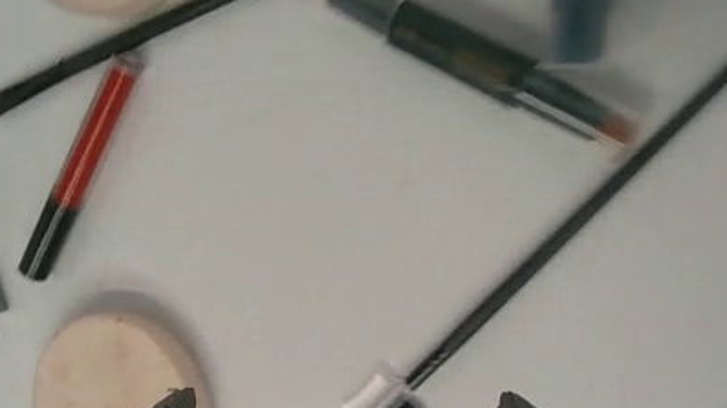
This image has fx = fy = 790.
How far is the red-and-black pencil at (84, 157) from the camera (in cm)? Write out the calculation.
Physical size: about 10.7 cm
Endpoints: (29, 278), (133, 52)
Size in the image = sqrt((133 - 29)^2 + (278 - 52)^2) = 249 px
Depth = focal length * physical size / size in the image = 790 * 10.7 / 249 = 33.9 cm
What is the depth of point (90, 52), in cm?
31.8
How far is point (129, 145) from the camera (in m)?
0.322
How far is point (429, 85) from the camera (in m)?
0.267
